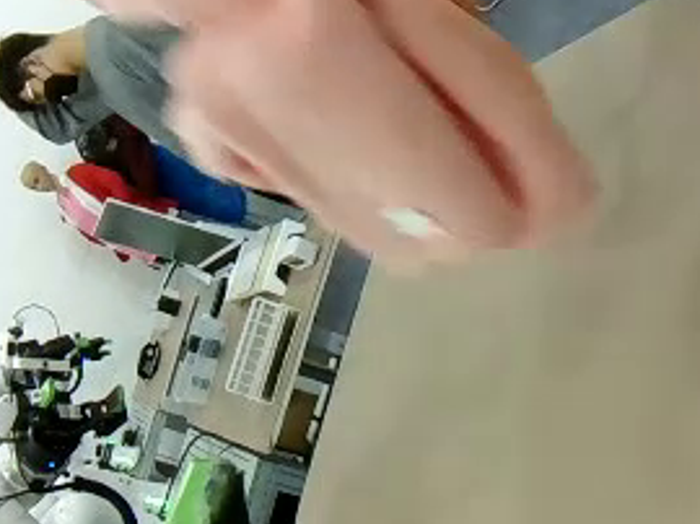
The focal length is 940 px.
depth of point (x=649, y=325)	26.2 inches
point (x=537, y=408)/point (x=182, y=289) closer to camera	Point (x=537, y=408)
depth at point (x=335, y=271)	95.9 inches
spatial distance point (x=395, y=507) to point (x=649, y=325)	16.0 inches
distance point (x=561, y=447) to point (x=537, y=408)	2.3 inches
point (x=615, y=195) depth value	30.4 inches
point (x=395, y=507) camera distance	38.1 inches
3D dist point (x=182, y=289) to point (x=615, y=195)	129.8 inches
